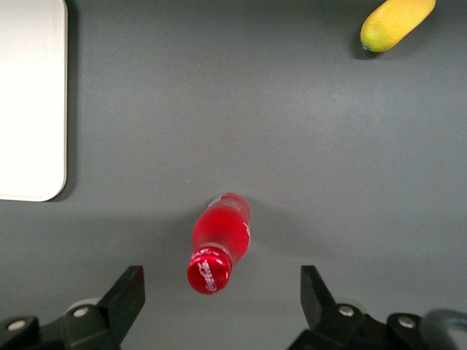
Q: If this photo were printed mirror-reversed across a two-page spread, which page would the tray at [29, 102] be on, left or right?
A: right
Q: If the tray at [29, 102] were pushed to the left in the image, would it end up nearer the photo's centre?
A: no
